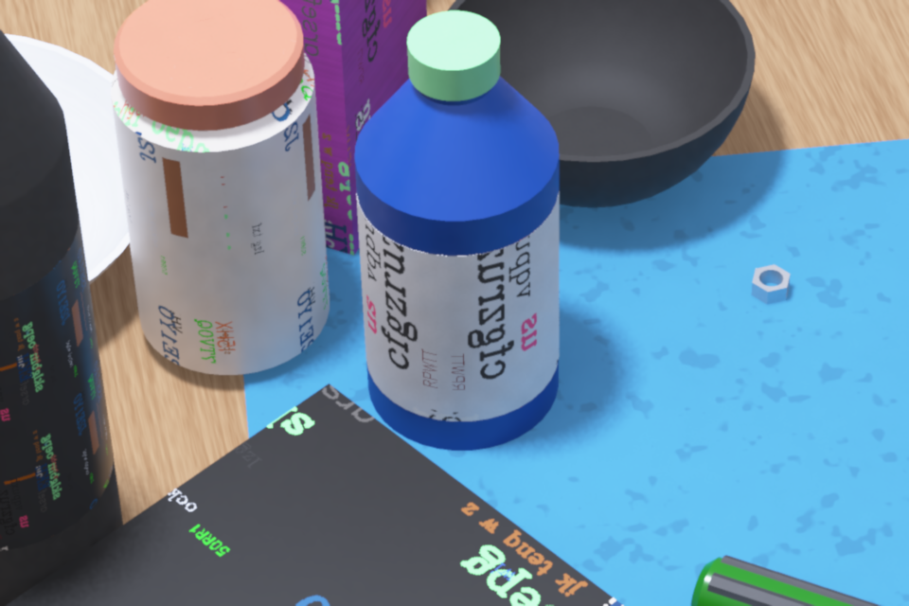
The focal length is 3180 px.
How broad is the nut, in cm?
approx. 1.3 cm
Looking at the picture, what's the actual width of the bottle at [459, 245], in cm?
approx. 6.7 cm
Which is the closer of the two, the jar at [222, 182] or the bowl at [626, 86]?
the jar
